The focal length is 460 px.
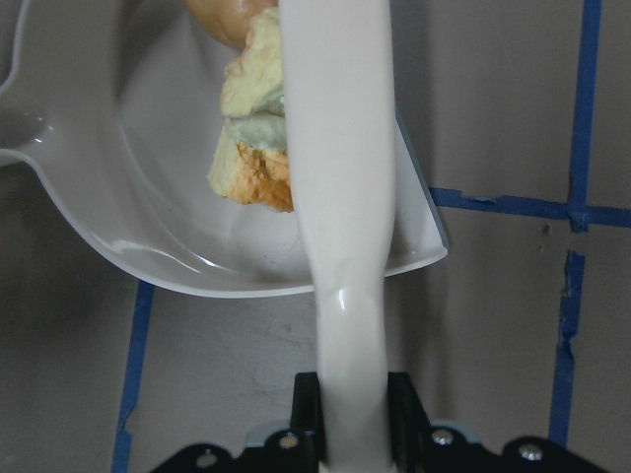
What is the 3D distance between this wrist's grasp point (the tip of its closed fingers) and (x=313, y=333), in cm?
10.1

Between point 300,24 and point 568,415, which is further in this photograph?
point 568,415

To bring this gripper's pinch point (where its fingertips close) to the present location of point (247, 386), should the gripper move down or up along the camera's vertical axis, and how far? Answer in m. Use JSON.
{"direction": "down", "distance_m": 0.028}

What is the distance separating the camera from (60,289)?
0.907ft

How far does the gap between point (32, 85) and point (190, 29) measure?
0.09m

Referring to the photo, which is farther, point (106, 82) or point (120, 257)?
point (106, 82)

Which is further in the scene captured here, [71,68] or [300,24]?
[71,68]

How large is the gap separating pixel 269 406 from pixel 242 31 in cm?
20.1

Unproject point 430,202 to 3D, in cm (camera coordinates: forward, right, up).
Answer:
(25.5, 6.3, 1.9)

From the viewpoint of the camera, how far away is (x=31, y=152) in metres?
0.22

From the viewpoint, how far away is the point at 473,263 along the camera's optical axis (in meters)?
0.25

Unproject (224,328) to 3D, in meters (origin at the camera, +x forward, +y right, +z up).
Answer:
(0.265, -0.054, -0.053)

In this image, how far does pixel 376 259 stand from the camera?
0.503 ft

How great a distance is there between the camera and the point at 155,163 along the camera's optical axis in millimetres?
267

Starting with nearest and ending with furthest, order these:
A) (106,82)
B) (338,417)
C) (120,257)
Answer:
(338,417) → (120,257) → (106,82)

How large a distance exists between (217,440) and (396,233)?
0.16m

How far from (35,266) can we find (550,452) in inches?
11.30

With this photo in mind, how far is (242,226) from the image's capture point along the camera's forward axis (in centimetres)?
26.3

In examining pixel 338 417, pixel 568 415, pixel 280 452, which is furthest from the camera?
pixel 568 415

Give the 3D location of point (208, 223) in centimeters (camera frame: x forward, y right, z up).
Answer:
(26.5, -6.3, 0.8)

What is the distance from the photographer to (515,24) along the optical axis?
0.849 feet

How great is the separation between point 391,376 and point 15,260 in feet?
0.81

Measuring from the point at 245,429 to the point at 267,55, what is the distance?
0.20 m

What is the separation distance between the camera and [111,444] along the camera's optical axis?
0.874 feet

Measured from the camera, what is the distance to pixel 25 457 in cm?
27.1

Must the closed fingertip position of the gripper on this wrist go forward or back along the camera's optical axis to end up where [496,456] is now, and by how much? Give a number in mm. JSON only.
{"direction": "back", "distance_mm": 49}

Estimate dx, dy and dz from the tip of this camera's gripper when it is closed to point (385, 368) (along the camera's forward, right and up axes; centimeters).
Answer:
(-1.2, 1.0, 1.5)
